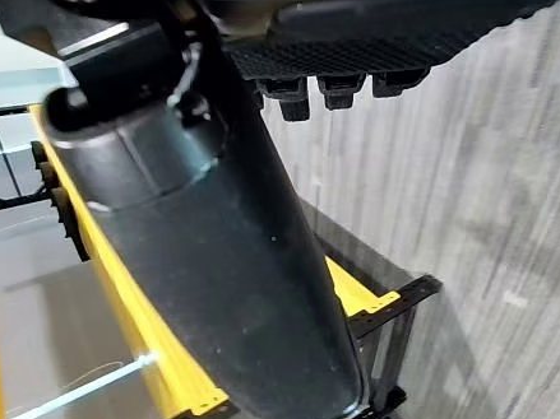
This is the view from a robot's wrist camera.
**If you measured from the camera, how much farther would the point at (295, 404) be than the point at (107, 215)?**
by 2.4 centimetres

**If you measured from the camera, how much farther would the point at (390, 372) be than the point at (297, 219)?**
by 97.1 centimetres

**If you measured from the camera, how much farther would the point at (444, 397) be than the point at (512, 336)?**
by 19.9 centimetres

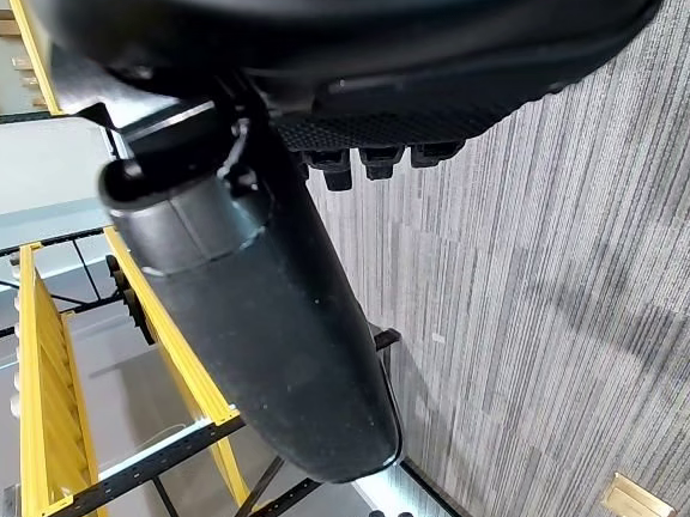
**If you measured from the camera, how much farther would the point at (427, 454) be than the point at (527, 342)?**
by 44.3 centimetres

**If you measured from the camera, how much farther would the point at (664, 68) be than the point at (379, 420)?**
by 42.5 centimetres

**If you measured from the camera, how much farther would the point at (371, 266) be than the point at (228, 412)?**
by 36.8 centimetres

